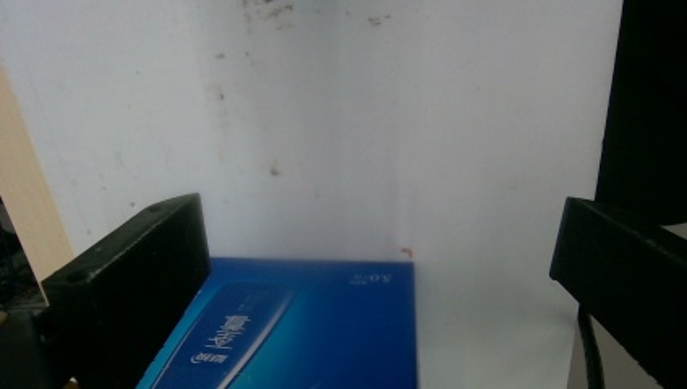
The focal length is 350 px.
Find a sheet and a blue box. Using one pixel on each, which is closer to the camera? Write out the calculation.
Sheet: at (341, 122), depth ≈ 28.5 cm
Blue box: at (300, 323), depth ≈ 24.5 cm
Depths: 24.5 < 28.5
Closer: blue box
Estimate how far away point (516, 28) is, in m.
0.24
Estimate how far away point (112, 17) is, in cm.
28.7
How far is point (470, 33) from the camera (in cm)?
24.9
